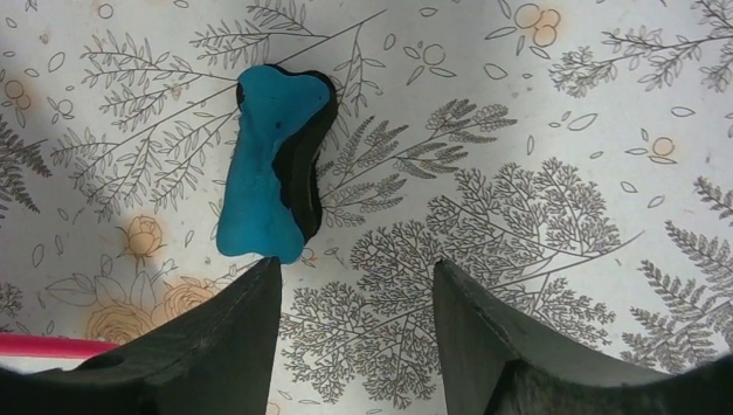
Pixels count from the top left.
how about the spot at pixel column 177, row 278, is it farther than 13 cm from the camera Yes.
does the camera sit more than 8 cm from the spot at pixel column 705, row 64 Yes.
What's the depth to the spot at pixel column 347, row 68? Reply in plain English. It's about 19.9 cm away.
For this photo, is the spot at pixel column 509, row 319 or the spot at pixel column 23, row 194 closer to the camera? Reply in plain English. Closer: the spot at pixel column 509, row 319
